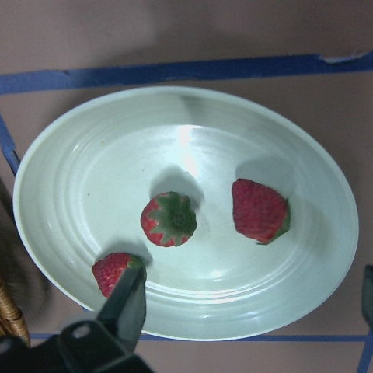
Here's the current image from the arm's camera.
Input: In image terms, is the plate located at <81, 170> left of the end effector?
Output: Yep
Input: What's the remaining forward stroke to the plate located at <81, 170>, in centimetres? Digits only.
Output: 5.1
